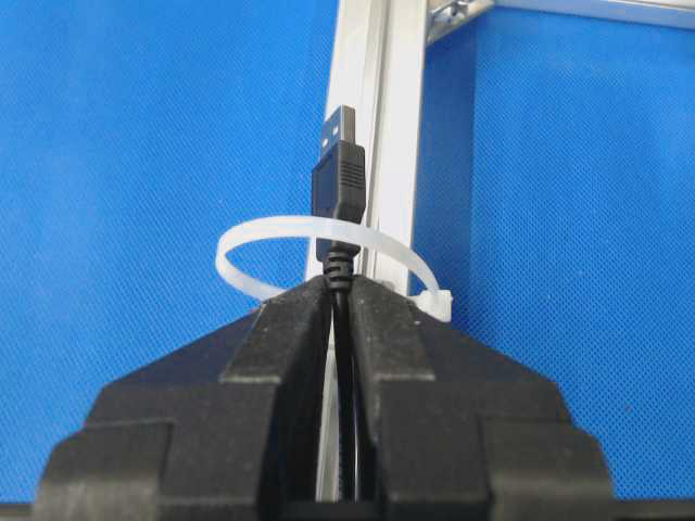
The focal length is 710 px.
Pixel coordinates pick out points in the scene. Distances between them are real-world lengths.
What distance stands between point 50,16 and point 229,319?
5.57 inches

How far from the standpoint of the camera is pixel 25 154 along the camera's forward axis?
9.43 inches

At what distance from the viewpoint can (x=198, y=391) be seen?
0.257ft

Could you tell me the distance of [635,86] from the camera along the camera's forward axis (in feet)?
0.862

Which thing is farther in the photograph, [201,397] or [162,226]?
[162,226]

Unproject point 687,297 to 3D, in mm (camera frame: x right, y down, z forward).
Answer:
(112, 9, 229)

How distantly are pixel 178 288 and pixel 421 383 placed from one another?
0.503ft

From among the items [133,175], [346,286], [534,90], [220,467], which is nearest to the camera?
[220,467]

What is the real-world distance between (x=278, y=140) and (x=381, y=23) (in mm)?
53

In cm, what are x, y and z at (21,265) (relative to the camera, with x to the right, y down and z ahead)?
(-10.2, -0.2, 22.3)

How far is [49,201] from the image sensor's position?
0.233 m

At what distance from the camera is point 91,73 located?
10.03 inches

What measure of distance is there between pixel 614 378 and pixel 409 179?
0.088 m

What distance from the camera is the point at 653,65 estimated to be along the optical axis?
0.267 m

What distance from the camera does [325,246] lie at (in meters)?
0.162

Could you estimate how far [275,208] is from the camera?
0.772 feet

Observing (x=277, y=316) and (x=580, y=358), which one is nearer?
(x=277, y=316)

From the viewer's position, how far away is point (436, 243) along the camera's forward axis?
233 millimetres

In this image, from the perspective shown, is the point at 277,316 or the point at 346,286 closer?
the point at 277,316

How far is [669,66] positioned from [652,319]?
10.5cm

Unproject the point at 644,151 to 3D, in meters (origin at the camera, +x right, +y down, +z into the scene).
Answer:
(0.107, -0.042, 0.251)

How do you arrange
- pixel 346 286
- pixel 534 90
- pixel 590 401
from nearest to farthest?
pixel 346 286, pixel 590 401, pixel 534 90

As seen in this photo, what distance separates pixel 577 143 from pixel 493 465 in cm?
20.6
